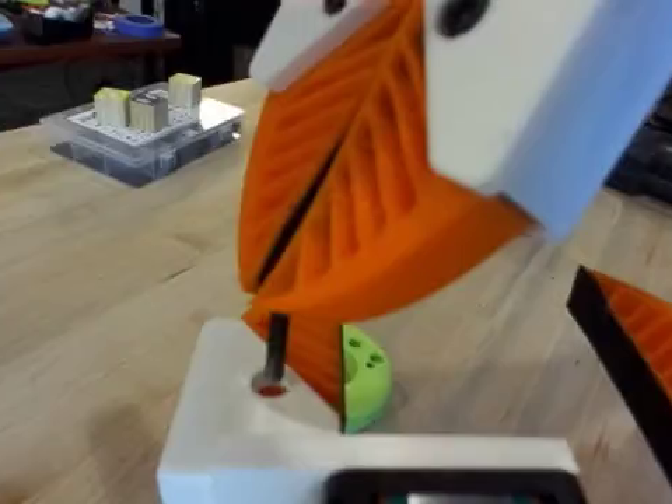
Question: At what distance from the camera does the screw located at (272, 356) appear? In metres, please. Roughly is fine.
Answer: 0.09 m.

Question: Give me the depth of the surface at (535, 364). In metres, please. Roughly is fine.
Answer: 0.40 m.

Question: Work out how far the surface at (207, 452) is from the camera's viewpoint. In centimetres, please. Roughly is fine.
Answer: 7 cm.

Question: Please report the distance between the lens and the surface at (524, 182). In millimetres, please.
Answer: 65 mm.

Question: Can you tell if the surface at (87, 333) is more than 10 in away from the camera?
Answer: Yes.

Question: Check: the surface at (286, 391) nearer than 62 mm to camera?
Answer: No.

